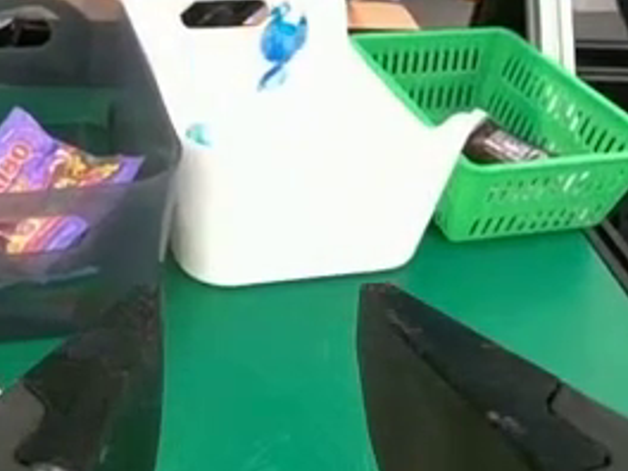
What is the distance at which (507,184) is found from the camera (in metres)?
0.391

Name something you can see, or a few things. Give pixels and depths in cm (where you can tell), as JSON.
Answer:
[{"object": "clear bin", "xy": [3, 155]}, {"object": "blue candy", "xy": [281, 34], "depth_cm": 47.2}]

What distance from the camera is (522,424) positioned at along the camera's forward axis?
7.0 cm

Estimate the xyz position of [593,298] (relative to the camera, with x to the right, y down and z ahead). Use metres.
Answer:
(0.130, 0.029, 0.402)

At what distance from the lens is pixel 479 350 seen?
86 mm

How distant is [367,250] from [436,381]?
29.8 cm

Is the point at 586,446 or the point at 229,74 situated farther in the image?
the point at 229,74

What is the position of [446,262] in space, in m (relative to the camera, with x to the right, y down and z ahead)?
(0.063, 0.013, 0.406)

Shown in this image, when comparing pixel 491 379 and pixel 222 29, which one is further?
pixel 222 29

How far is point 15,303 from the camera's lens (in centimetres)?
30.1

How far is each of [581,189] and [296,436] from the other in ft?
0.662

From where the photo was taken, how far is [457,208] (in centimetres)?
39.5

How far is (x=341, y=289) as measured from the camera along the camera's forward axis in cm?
37.7

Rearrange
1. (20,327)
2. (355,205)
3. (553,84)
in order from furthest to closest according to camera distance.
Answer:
(553,84) > (355,205) > (20,327)

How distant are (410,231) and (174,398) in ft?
0.458

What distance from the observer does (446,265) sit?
0.404 meters

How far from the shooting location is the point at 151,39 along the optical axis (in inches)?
17.92

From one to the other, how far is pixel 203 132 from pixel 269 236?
0.117 m
